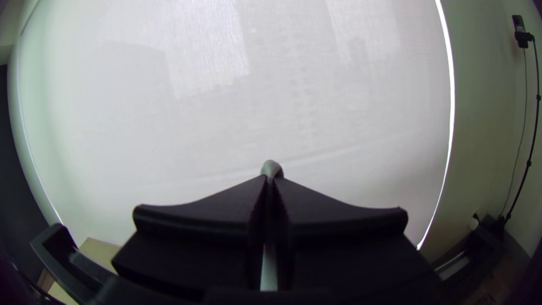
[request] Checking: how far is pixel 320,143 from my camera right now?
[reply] 0.393 m
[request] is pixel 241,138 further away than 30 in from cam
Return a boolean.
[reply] false
